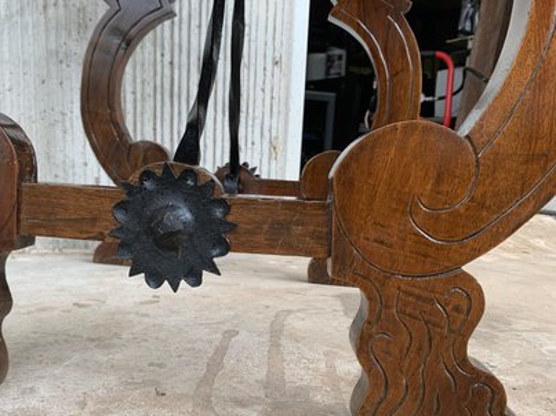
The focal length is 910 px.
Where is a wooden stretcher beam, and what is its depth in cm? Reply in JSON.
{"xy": [246, 214], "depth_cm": 78.3}
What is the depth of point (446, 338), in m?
0.742
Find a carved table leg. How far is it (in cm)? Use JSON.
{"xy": [428, 372], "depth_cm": 74.9}
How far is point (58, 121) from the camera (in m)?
1.805
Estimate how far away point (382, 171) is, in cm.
73.5
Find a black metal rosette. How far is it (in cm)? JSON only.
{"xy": [171, 226], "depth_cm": 77.1}
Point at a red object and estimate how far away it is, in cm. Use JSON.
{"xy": [447, 87], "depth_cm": 270.3}
